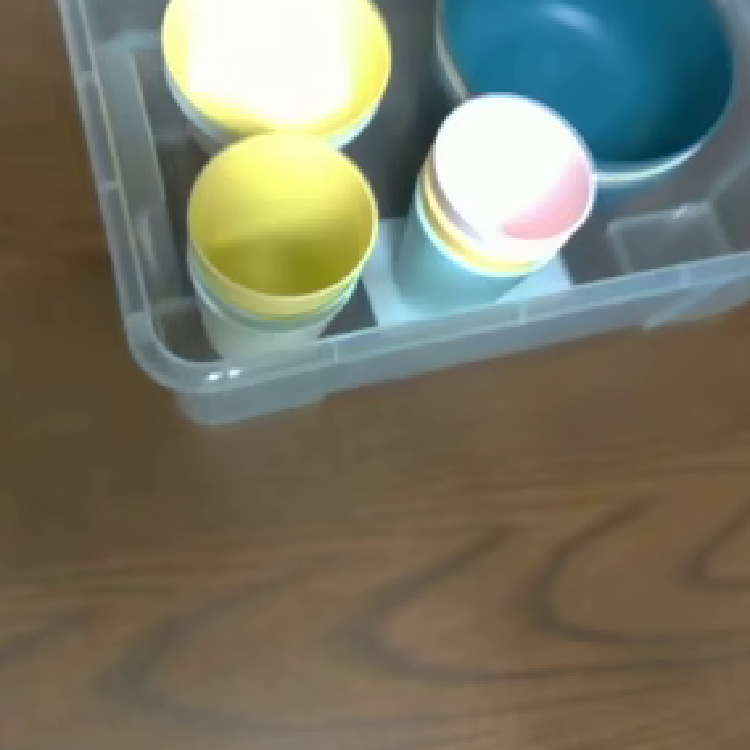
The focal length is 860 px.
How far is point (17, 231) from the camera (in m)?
0.458
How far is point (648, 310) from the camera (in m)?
0.483
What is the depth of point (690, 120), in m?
0.462
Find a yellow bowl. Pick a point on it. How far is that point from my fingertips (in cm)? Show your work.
Where the fingertips would meet: at (357, 662), depth ≈ 9.5 cm
Yellow bowl: at (281, 199), depth ≈ 36.3 cm
Ahead = object depth - fingertip depth = 36.3 - 9.5 = 26.8 cm
Right of the fingertips ≈ -3.5 cm
Down from the fingertips ≈ -10.1 cm
Distance = √(ahead² + right² + down²) = √(26.8² + (-3.5)² + (-10.1)²) = 28.9 cm
